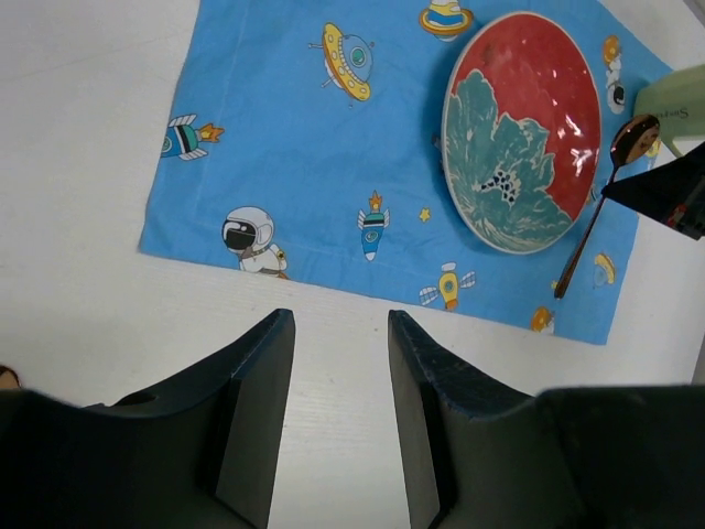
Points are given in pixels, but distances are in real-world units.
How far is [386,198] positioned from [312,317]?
0.370 ft

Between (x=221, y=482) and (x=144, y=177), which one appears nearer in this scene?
(x=221, y=482)

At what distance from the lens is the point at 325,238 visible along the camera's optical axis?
333 mm

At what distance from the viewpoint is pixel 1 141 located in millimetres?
232

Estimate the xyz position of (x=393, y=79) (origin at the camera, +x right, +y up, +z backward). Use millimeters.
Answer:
(30, 151, -339)

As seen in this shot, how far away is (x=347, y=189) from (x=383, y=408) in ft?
0.65

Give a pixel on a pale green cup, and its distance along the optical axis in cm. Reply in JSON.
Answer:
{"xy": [678, 99], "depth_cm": 46.4}

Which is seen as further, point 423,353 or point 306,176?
point 306,176

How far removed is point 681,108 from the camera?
463 mm

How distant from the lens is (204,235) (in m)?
0.29

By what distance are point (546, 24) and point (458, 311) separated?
0.28 metres

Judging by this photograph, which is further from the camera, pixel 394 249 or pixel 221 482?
pixel 394 249

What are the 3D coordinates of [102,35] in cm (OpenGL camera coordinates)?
(-14.6, 13.6, -24.7)

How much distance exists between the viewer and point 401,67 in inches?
13.43

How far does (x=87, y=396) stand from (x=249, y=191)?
167mm

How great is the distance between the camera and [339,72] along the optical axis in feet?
1.04

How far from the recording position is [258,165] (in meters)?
0.30

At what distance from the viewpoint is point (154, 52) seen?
26.0 centimetres
